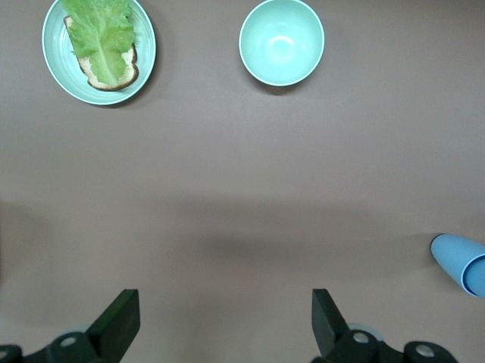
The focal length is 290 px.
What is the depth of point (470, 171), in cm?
53.2
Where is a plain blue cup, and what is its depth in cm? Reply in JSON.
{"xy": [460, 256], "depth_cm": 47.1}
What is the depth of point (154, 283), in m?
0.592
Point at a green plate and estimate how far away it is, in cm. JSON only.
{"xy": [61, 60], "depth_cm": 52.1}
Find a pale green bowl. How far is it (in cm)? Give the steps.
Position in the image: (282, 37)
Opposite edges: (239, 43), (323, 43)
Size in pixels = 323 − 239 = 84 px
Actual size ≈ 13.6 cm
Depth = focal length × actual size ÷ size in pixels = 290 × 13.6 ÷ 84 = 47.0 cm
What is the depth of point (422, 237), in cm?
55.5
